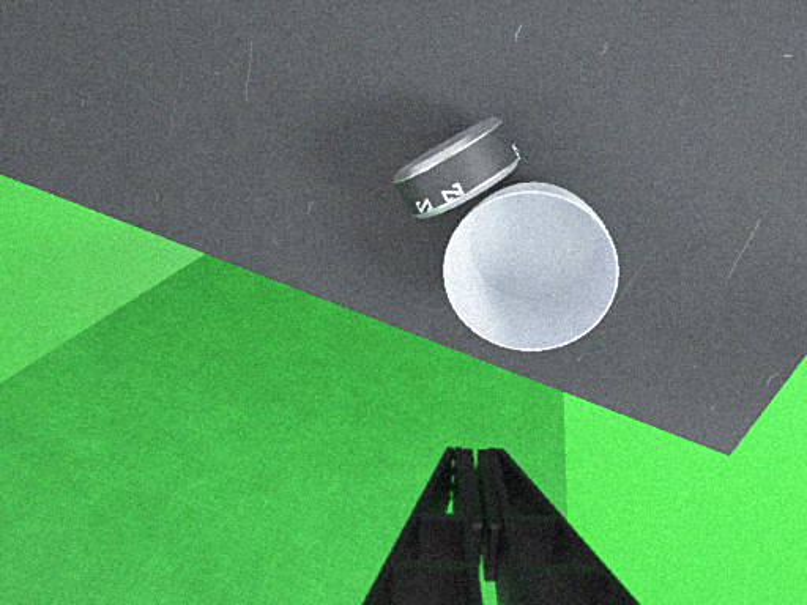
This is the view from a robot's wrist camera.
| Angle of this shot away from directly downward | 28° |
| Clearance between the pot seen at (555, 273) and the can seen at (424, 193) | 0.8 cm |
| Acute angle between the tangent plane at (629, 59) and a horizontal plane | 0° |
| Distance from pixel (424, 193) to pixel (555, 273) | 14.1 cm |
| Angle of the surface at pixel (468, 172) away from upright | 69° |
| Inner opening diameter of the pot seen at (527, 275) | 11.4 cm |
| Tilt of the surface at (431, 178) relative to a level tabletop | 11° |
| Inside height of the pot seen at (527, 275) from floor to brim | 6.6 cm |
